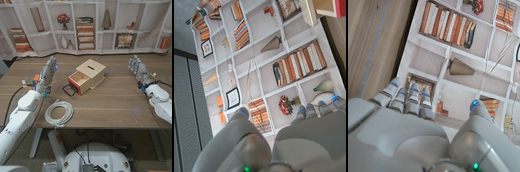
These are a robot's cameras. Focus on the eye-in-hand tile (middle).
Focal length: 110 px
the spot at pixel 279,93 depth value: 546 mm.
distance to the spot at pixel 186,114 minus distance to the spot at pixel 314,8: 1211 mm.
farther object (the spot at pixel 342,21 | the spot at pixel 230,58): The spot at pixel 230,58.
real distance the spot at pixel 230,58 to the spot at pixel 314,8: 643 mm.
